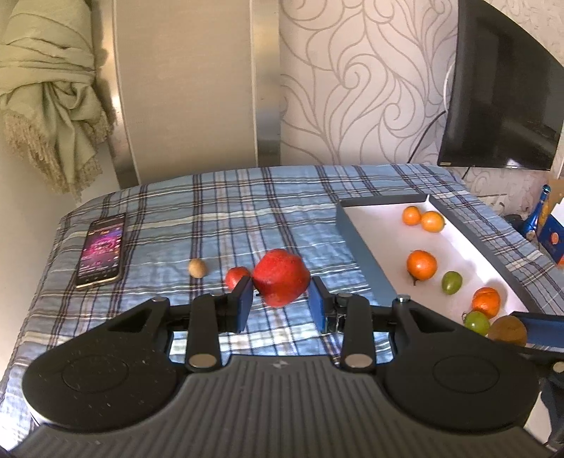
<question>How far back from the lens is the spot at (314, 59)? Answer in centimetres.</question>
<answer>Roughly 51.7 centimetres.</answer>
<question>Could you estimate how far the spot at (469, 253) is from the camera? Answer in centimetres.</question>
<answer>Roughly 30.3 centimetres.</answer>
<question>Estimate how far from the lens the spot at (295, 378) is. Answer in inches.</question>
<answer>Roughly 2.2 inches.</answer>
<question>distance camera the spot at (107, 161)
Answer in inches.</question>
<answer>Roughly 19.6 inches.</answer>
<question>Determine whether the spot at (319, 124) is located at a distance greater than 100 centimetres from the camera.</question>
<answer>No.</answer>
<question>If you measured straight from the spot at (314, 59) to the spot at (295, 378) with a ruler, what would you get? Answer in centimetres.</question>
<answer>Roughly 62.0 centimetres.</answer>
